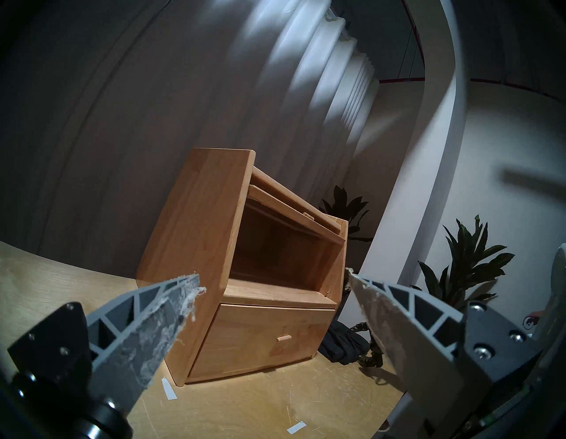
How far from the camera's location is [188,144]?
104.3 cm

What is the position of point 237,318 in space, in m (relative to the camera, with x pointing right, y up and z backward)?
(-0.069, -0.166, -0.346)

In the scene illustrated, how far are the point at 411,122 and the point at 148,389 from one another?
2.497 m

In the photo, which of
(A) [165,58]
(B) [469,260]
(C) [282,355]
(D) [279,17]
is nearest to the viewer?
(C) [282,355]

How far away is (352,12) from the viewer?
8.449ft

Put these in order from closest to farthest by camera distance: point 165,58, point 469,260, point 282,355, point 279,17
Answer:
point 282,355 → point 165,58 → point 469,260 → point 279,17

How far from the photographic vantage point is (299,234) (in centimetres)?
71.8

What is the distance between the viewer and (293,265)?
0.698m

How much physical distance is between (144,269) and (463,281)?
60.37 inches

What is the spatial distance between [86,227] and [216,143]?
0.740 meters

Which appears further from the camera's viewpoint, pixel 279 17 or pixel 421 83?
pixel 421 83

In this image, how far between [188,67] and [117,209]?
749 millimetres

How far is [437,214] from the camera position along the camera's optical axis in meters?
1.333

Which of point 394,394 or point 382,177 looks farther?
point 382,177

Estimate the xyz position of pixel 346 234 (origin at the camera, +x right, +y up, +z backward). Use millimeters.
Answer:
(198, -47, -620)

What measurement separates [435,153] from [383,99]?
4.538 feet

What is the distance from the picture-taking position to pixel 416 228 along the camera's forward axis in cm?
107.6

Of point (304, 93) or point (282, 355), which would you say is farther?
point (304, 93)

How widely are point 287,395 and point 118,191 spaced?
3.225 ft

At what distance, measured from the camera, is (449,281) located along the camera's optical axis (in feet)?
3.824

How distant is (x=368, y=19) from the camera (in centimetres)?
253.6

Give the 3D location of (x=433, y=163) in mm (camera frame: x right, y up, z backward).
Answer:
(867, 306, -1110)

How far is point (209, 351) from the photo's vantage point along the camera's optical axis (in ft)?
1.048
